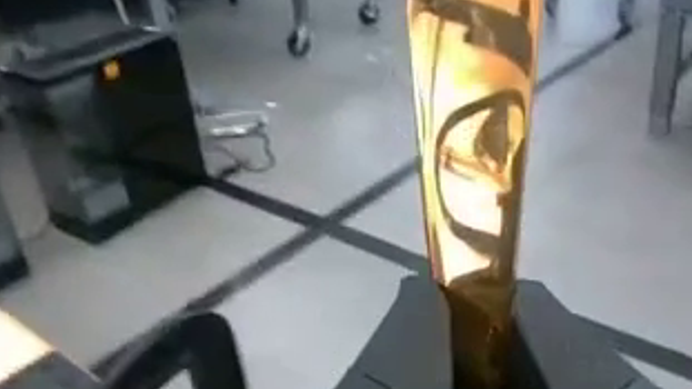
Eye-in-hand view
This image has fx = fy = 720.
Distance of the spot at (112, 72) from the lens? 2.17 metres.
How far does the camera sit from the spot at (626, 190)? 2.15 metres.
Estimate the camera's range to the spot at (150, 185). 2.37 metres.
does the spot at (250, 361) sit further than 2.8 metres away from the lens No.
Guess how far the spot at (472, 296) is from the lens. 0.09 metres.
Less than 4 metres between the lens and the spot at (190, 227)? Yes.
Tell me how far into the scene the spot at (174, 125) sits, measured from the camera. 2.39 metres.
